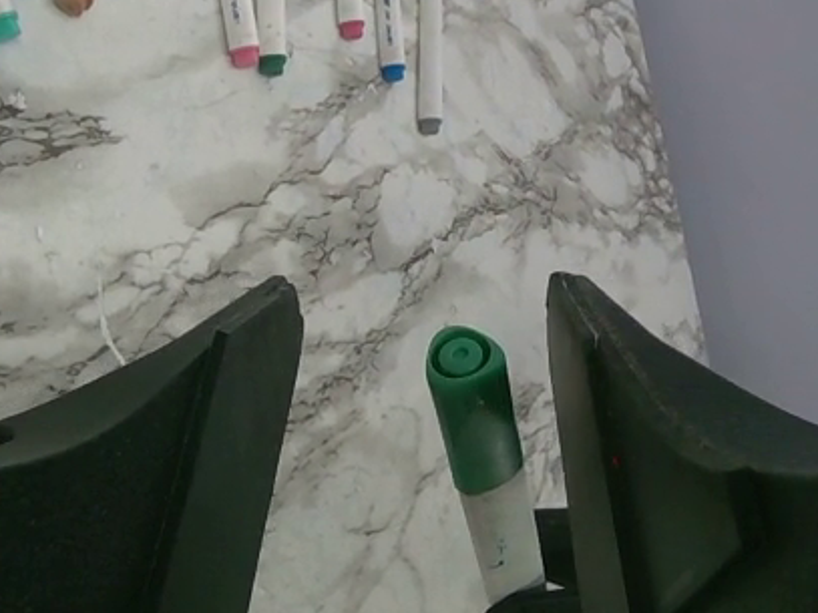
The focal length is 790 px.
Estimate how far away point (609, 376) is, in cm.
9.6
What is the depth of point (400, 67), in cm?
41.9
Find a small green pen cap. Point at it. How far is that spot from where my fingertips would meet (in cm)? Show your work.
Where the fingertips would meet: pixel (421, 291), depth ≈ 14.9 cm
Small green pen cap: pixel (467, 378), depth ≈ 11.7 cm
Forward = object depth - fingertip depth = 11.7 - 14.9 = -3.2 cm
Right of the fingertips ≈ 0.8 cm
Down from the fingertips ≈ 0.9 cm
Straight-line distance = √(forward² + right² + down²) = √((-3.2)² + 0.8² + 0.9²) = 3.4 cm
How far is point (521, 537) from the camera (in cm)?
14.8
